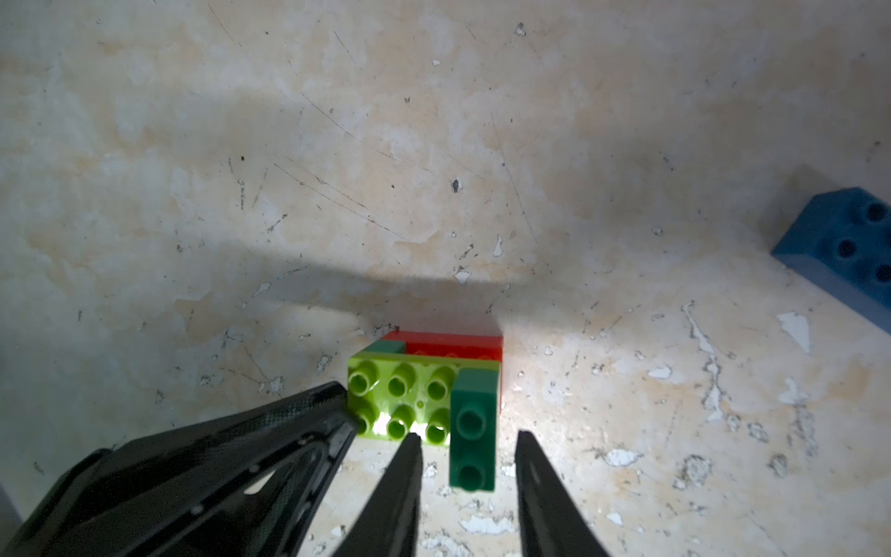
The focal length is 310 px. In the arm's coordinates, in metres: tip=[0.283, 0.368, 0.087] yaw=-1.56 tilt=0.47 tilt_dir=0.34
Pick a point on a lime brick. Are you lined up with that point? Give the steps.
Lime brick: at (400, 400)
Spot straight below the gripper: (463, 440)
Gap right in the image ~ -0.028 m
Gap up in the image ~ 0.003 m
Image right, in the arm's axes = (cos(yaw), sin(yaw)) = (cos(-1.56), sin(-1.56)) = (0.011, -1.000)
Image up, in the arm's axes = (-sin(yaw), cos(yaw)) = (1.000, 0.011)
Move = gap right * image right + gap up * image up = -0.028 * (0.011, -1.000) + 0.003 * (1.000, 0.011) = (0.003, 0.028) m
Goal = tip + move = (0.283, 0.368) + (0.003, 0.028) = (0.286, 0.396) m
Distance to move = sqrt(0.003**2 + 0.028**2) = 0.028 m
Lined up (within 0.02 m)? 0.028 >= 0.02, so no
